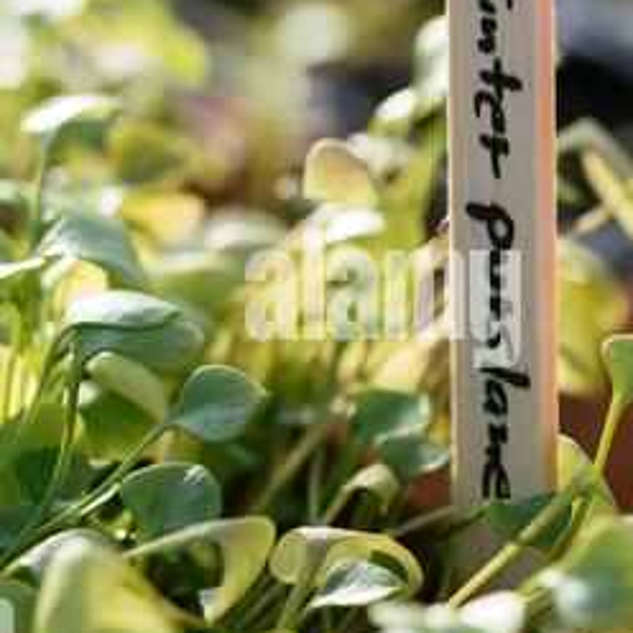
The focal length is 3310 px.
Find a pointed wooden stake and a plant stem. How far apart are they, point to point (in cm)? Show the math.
Pointed wooden stake: pixel (501, 205), depth ≈ 55.1 cm
Plant stem: pixel (62, 453), depth ≈ 54.2 cm
Offset across the image ≈ 8.3 cm
Depth offset = 55.1 - 54.2 = 0.9 cm
Distance = √(offset across the image² + depth offset²) = √(8.3² + 0.9²) = 8.3 cm
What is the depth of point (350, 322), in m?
0.61
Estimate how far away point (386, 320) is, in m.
0.62
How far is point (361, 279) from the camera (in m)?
0.62
